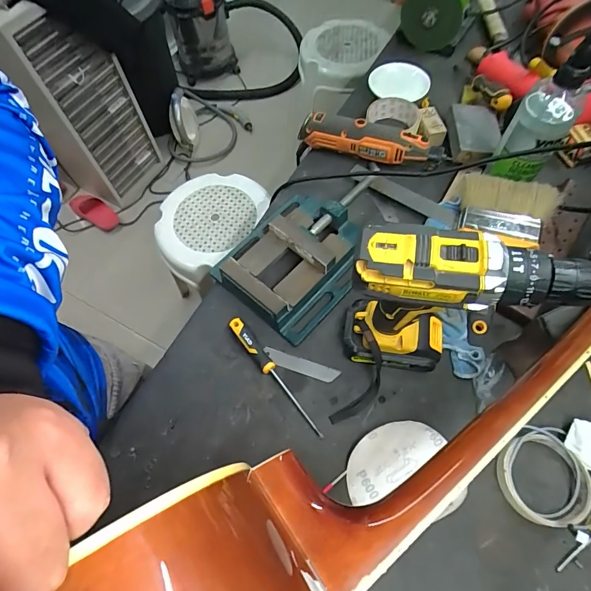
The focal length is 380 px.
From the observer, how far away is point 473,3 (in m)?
0.735

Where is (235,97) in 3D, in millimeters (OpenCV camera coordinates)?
(-273, -907, 1736)

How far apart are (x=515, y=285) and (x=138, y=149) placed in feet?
5.091

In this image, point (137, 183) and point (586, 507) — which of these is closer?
point (586, 507)

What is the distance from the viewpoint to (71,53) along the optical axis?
1151mm

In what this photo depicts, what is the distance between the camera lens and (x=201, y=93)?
1803 millimetres

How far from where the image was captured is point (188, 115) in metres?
1.676

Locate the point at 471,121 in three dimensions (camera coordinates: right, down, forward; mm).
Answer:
(264, -262, 569)

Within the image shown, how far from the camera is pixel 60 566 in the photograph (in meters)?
0.124

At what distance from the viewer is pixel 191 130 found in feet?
5.367

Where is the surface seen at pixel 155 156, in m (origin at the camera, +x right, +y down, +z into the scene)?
(-0.595, -0.590, 1.607)

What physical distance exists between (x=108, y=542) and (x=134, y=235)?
4.782 ft

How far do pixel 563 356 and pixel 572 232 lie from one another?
286 millimetres

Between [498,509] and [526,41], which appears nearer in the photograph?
[498,509]

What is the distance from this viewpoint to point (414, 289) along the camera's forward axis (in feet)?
0.990

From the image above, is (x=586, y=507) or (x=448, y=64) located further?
(x=448, y=64)

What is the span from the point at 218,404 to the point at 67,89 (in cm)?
126.5

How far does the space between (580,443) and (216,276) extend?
1.542 ft

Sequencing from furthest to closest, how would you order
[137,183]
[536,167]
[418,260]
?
[137,183] → [536,167] → [418,260]

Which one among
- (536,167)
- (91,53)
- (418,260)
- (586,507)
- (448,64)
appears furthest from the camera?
(91,53)

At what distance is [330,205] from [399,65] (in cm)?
33.7

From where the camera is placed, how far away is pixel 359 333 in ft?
1.461

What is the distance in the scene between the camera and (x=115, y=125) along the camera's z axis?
138.0 cm
